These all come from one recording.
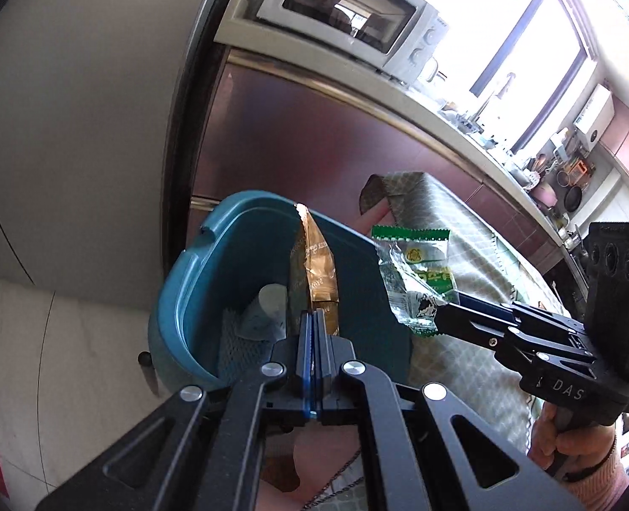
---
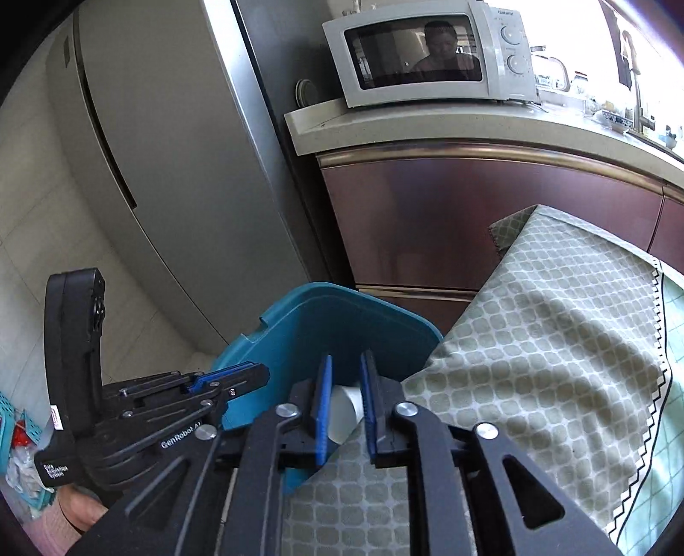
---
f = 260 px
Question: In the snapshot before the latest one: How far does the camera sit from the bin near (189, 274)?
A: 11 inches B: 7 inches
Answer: B

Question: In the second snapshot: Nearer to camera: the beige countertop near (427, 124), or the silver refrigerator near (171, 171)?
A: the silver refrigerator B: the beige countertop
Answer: B

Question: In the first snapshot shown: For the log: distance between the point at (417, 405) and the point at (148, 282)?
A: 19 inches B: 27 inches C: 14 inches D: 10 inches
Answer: B

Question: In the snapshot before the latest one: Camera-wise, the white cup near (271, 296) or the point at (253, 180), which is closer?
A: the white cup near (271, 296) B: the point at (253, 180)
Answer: A

